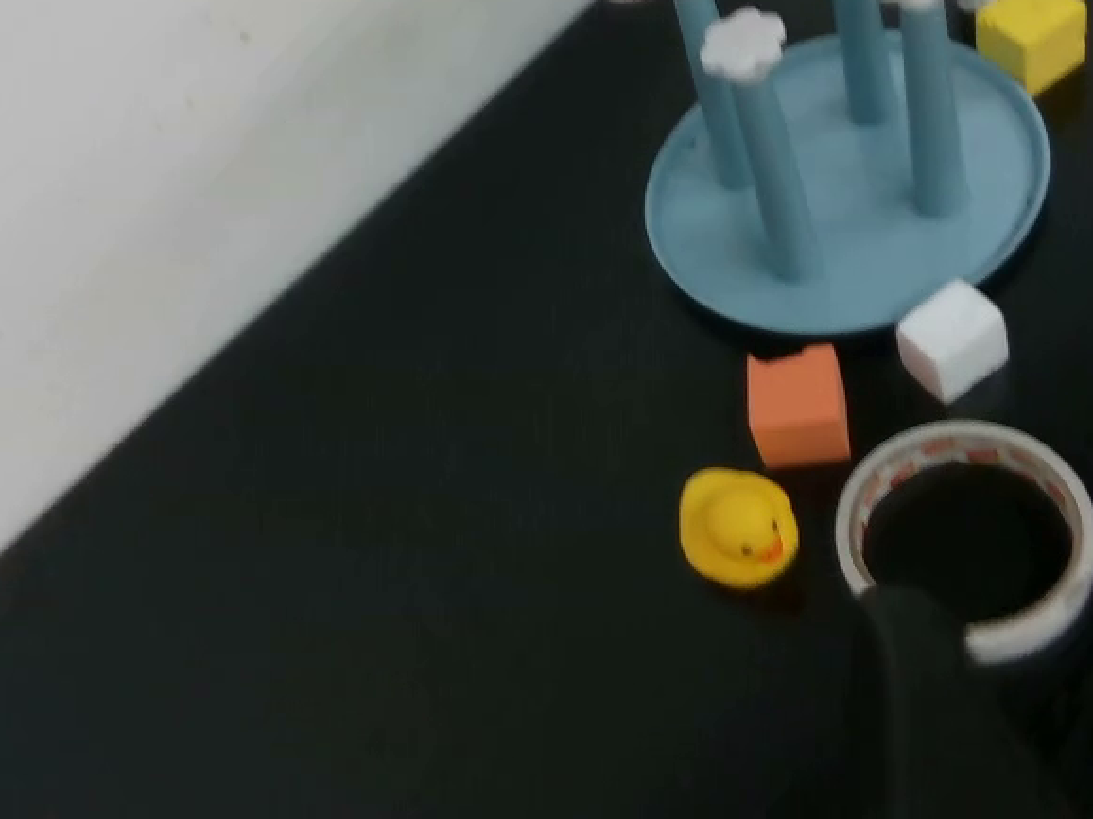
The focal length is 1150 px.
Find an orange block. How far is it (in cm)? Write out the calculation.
Position in the image: (797, 394)
Edges: (792, 355), (802, 465)
Apparent size = √((802 - 792)² + (465 - 355)²) = 110 px
Actual size ≈ 4.7 cm
Distance from the camera = focal length × actual size / apparent size = 1150 × 4.7 / 110 = 49.1 cm
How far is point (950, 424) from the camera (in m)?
0.474
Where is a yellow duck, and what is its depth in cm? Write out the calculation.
Position in the image: (738, 530)
Edges: (679, 528), (797, 528)
Apparent size = 797 - 679 = 118 px
Actual size ≈ 4.8 cm
Distance from the camera = focal length × actual size / apparent size = 1150 × 4.8 / 118 = 46.8 cm
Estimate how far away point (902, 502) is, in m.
0.477
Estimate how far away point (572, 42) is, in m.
0.712
